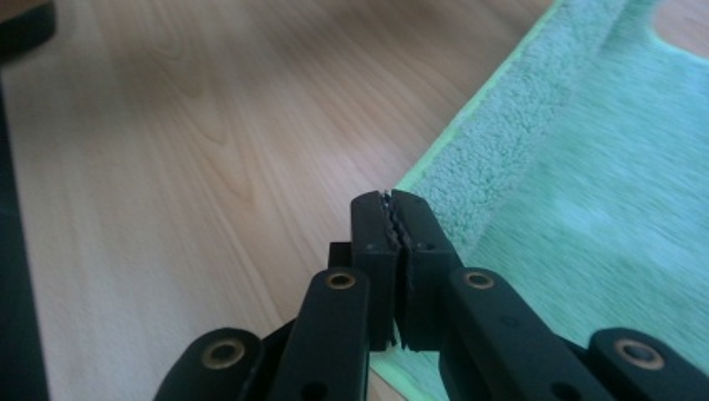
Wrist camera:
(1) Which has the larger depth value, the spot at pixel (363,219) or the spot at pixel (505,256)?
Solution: the spot at pixel (505,256)
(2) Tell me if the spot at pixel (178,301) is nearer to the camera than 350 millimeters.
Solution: yep
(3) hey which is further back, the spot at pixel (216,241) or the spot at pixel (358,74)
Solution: the spot at pixel (358,74)
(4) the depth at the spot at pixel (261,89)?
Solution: about 211 millimeters
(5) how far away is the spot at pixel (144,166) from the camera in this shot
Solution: about 188 millimeters
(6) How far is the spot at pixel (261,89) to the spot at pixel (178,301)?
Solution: about 124 millimeters
